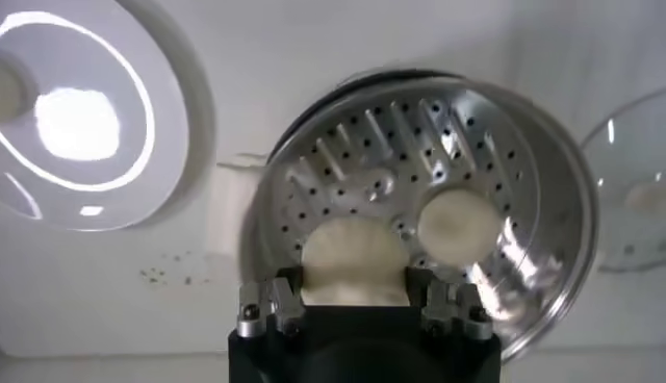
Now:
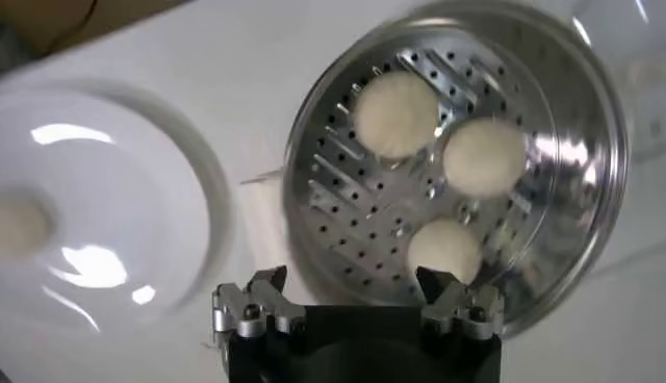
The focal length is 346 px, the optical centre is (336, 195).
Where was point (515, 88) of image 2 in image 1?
[516, 176]
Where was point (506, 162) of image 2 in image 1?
[476, 241]
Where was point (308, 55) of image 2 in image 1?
[343, 49]
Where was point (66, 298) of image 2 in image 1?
[20, 182]
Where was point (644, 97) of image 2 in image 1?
[633, 218]
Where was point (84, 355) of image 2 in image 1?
[21, 241]
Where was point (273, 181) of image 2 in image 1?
[251, 175]
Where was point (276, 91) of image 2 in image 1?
[298, 70]
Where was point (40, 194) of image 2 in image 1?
[25, 73]
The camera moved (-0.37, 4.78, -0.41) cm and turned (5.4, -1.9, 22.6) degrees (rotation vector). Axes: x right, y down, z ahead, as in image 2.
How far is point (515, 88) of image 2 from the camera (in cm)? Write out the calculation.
Match in image 1: (516, 176)
Lens distortion: small
Corrected for the turn = (516, 176) rotated by (-5.4, 1.9, -22.6) degrees = (514, 137)
Shift in y = 137 - 88 = 49 px
Pixels from centre = 137 - 195 = -58 px
Depth = (focal length * move down - pixels from centre * move ahead) / shift = (346 * 4.78 - (-58) * (-0.41)) / 49 = (1653.88 - 23.78) / 49 = 1630.1 / 49 = 33.3 cm
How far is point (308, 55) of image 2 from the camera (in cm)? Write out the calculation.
Match in image 1: (343, 49)
Lens distortion: small
Corrected for the turn = (343, 49) rotated by (-5.4, 1.9, -22.6) degrees = (305, 91)
Shift in y = 91 - 55 = 36 px
Pixels from centre = 91 - 195 = -104 px
Depth = (focal length * move down - pixels from centre * move ahead) / shift = (346 * 4.78 - (-104) * (-0.41)) / 36 = (1653.88 - 42.64) / 36 = 1611.24 / 36 = 44.8 cm
